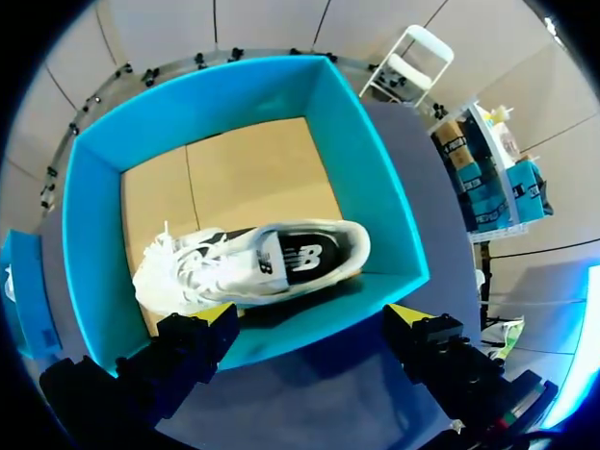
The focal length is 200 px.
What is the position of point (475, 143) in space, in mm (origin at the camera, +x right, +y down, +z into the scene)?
(1016, -498, 786)

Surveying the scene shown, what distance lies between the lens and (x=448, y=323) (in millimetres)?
63

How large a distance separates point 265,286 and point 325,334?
6.5 cm

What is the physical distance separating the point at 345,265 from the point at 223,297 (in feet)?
0.383

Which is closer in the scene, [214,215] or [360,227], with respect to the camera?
[360,227]

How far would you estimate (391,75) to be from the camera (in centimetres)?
154.2

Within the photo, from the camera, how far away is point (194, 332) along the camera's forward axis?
0.064 meters

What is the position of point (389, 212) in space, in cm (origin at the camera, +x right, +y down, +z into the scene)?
(9.4, -1.4, 19.9)

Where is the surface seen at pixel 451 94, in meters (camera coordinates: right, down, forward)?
(1.538, -1.395, 1.336)

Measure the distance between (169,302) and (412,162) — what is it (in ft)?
1.575

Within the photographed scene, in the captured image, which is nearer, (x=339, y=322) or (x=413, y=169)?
(x=339, y=322)

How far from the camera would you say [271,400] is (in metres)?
0.233

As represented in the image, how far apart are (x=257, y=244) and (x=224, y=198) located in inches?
5.41

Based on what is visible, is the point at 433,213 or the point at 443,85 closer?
the point at 433,213

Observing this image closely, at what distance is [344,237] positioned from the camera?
8.49 inches

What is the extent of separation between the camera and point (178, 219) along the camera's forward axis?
0.263 meters

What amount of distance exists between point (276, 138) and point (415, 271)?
280mm

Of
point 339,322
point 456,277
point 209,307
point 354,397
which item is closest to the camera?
point 339,322

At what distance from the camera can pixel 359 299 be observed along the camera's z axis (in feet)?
0.587

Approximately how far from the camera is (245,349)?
137 millimetres

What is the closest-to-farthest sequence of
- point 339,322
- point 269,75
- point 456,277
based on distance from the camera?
point 339,322, point 269,75, point 456,277

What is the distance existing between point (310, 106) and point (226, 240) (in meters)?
0.251

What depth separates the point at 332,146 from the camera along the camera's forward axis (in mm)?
273
